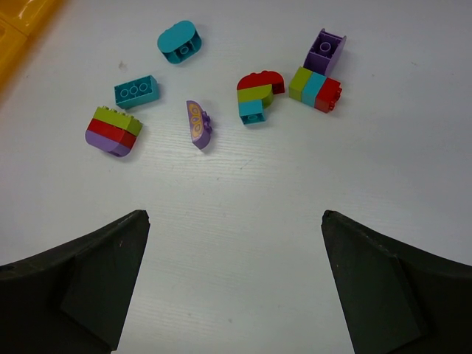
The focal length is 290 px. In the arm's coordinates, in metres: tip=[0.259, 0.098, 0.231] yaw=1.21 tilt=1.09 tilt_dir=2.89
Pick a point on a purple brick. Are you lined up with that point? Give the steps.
Purple brick: pixel (102, 143)
Spot straight below the gripper: (273, 231)
Offset right in the image: about -0.238 m
Offset up in the image: about 0.125 m
Image right, in the arm's axes = (cos(yaw), sin(yaw)) = (cos(1.21), sin(1.21)) = (0.353, 0.936)
Image up, in the arm's axes = (-sin(yaw), cos(yaw)) = (-0.936, 0.353)
Move = offset right * image right + offset up * image up = -0.238 * (0.353, 0.936) + 0.125 * (-0.936, 0.353) = (-0.201, -0.179) m
Target = tip + move = (0.259, 0.098) + (-0.201, -0.179) = (0.058, -0.081) m
Length of the move = sqrt((-0.201)^2 + (-0.179)^2) = 0.269 m
Lined up (within 0.02 m)? 0.269 >= 0.02, so no
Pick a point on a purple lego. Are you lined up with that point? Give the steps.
Purple lego: pixel (325, 51)
Spot straight below the gripper: (273, 231)
Offset right in the image: about 0.077 m
Offset up in the image: about 0.219 m
Image right, in the arm's axes = (cos(yaw), sin(yaw)) = (cos(1.21), sin(1.21)) = (0.353, 0.936)
Image up, in the arm's axes = (-sin(yaw), cos(yaw)) = (-0.936, 0.353)
Move = offset right * image right + offset up * image up = 0.077 * (0.353, 0.936) + 0.219 * (-0.936, 0.353) = (-0.178, 0.149) m
Target = tip + move = (0.259, 0.098) + (-0.178, 0.149) = (0.081, 0.247) m
Length of the move = sqrt((-0.178)^2 + 0.149^2) = 0.232 m
Lined up (within 0.02 m)? 0.232 >= 0.02, so no
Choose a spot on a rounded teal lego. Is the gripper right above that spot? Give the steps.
Rounded teal lego: pixel (179, 42)
Spot straight below the gripper: (273, 231)
Offset right in the image: about -0.125 m
Offset up in the image: about 0.271 m
Image right, in the arm's axes = (cos(yaw), sin(yaw)) = (cos(1.21), sin(1.21)) = (0.353, 0.936)
Image up, in the arm's axes = (-sin(yaw), cos(yaw)) = (-0.936, 0.353)
Move = offset right * image right + offset up * image up = -0.125 * (0.353, 0.936) + 0.271 * (-0.936, 0.353) = (-0.298, -0.021) m
Target = tip + move = (0.259, 0.098) + (-0.298, -0.021) = (-0.039, 0.077) m
Length of the move = sqrt((-0.298)^2 + (-0.021)^2) = 0.299 m
Lined up (within 0.02 m)? 0.299 >= 0.02, so no
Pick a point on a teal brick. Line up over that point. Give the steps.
Teal brick: pixel (317, 79)
Spot straight below the gripper: (273, 231)
Offset right in the image: about 0.065 m
Offset up in the image: about 0.187 m
Image right, in the arm's axes = (cos(yaw), sin(yaw)) = (cos(1.21), sin(1.21)) = (0.353, 0.936)
Image up, in the arm's axes = (-sin(yaw), cos(yaw)) = (-0.936, 0.353)
Move = offset right * image right + offset up * image up = 0.065 * (0.353, 0.936) + 0.187 * (-0.936, 0.353) = (-0.152, 0.127) m
Target = tip + move = (0.259, 0.098) + (-0.152, 0.127) = (0.107, 0.225) m
Length of the move = sqrt((-0.152)^2 + 0.127^2) = 0.198 m
Lined up already (within 0.02 m)? 0.198 >= 0.02, so no
